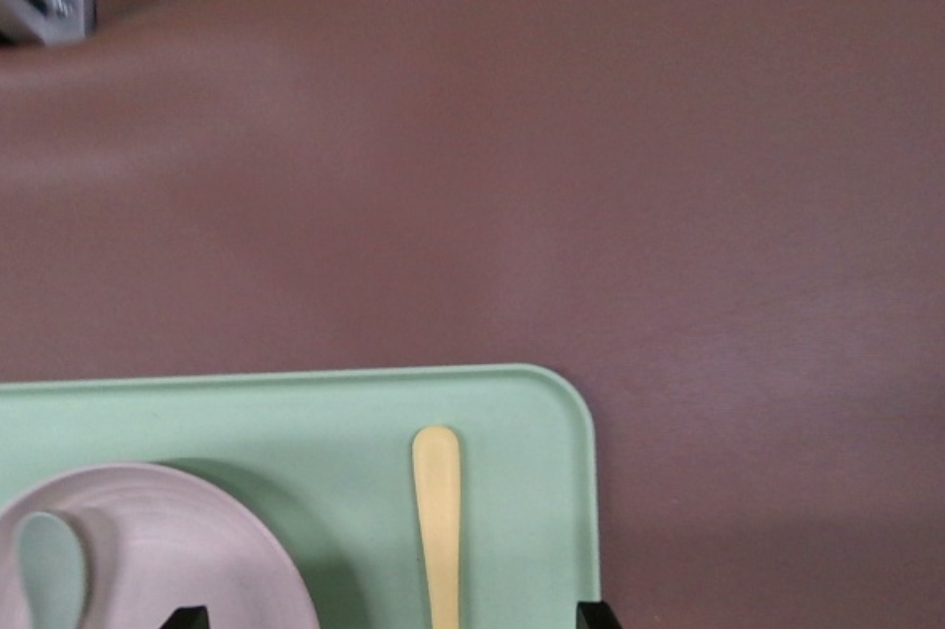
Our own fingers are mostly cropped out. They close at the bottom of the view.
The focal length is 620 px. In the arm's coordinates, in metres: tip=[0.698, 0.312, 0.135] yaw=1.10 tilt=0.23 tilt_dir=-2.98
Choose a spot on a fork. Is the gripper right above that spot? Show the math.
Fork: pixel (443, 602)
Where the gripper would land: (449, 531)
Gap right in the image ≈ -0.003 m
Gap up in the image ≈ -0.033 m
Image right, in the arm's axes = (cos(yaw), sin(yaw)) = (cos(1.10), sin(1.10)) = (0.454, 0.891)
Image up, in the arm's axes = (-sin(yaw), cos(yaw)) = (-0.891, 0.454)
Move = gap right × image right + gap up × image up = -0.003 × (0.454, 0.891) + (-0.033) × (-0.891, 0.454) = (0.028, -0.018) m
New position = tip + move = (0.698, 0.312) + (0.028, -0.018) = (0.726, 0.294) m
Distance to move = √(0.028² + (-0.018)²) = 0.033 m
Lined up (within 0.02 m)? 0.033 ≥ 0.02, so no
